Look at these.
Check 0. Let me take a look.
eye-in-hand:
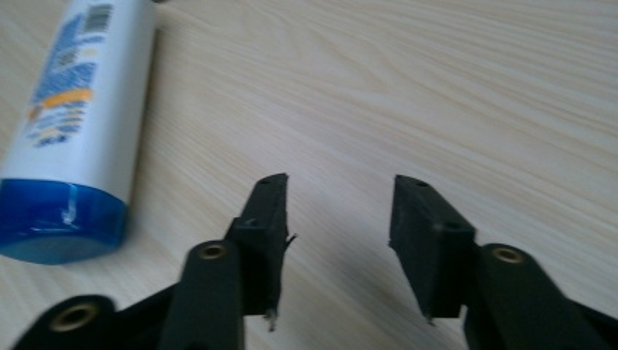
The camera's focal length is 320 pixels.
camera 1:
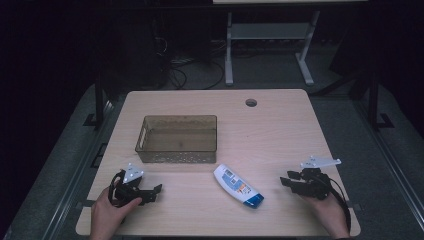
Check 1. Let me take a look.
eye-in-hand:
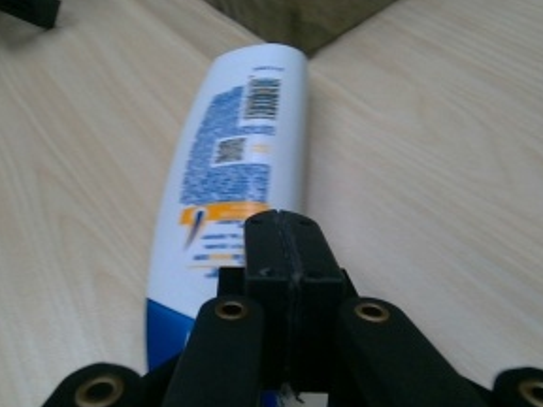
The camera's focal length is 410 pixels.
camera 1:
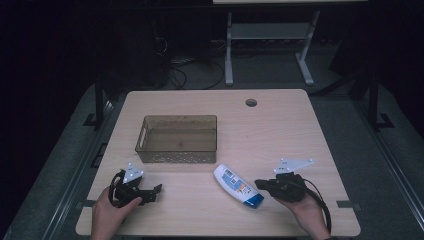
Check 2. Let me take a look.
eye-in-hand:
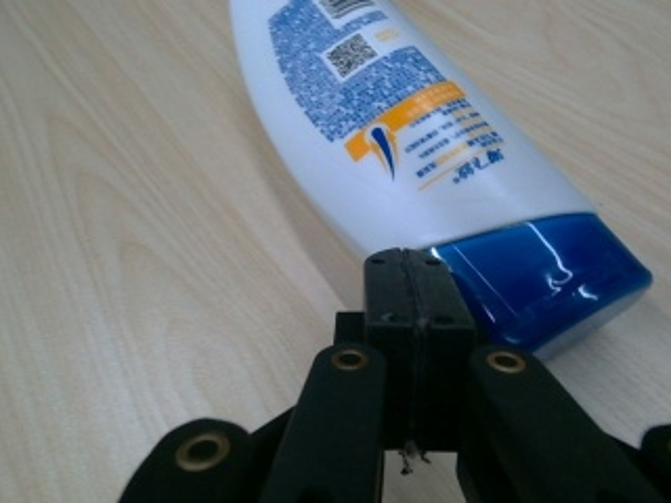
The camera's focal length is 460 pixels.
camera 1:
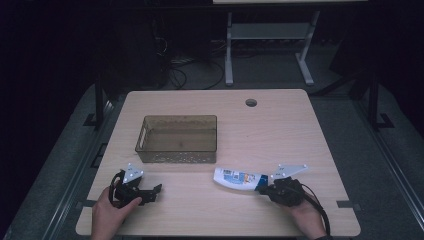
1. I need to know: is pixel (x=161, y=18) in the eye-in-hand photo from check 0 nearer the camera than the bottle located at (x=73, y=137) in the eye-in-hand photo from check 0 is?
No
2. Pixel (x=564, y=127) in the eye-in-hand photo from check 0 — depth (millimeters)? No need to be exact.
It's about 149 mm away.
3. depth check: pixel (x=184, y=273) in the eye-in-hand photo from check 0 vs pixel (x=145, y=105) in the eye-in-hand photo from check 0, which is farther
Pixel (x=145, y=105) in the eye-in-hand photo from check 0 is more distant.
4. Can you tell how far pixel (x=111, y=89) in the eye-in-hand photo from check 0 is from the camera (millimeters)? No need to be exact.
I'd say 154 mm.
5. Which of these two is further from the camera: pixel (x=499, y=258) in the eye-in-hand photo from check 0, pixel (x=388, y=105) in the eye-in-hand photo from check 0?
Pixel (x=388, y=105) in the eye-in-hand photo from check 0 sits farther back.
